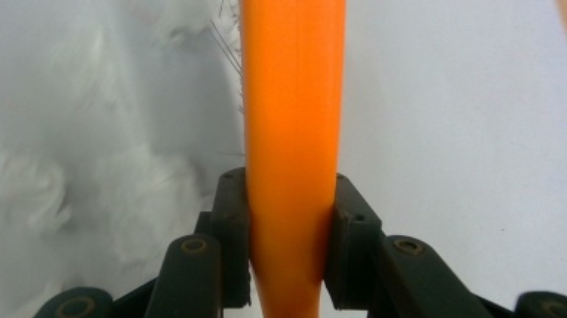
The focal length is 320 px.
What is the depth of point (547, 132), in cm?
21.9
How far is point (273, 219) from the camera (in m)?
0.083
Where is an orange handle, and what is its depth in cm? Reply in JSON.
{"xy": [293, 28], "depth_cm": 6.8}
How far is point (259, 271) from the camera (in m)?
0.090
